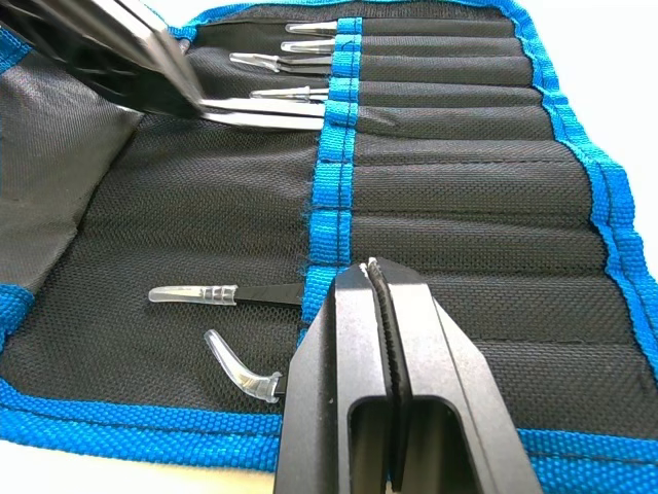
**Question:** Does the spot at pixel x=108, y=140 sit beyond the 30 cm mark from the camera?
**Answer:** No

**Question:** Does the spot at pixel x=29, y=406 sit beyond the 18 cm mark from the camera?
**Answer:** No

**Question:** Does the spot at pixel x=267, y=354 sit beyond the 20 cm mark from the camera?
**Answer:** No

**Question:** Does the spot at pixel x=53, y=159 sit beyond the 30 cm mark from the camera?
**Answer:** No

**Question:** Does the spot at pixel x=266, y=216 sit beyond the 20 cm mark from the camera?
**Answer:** No

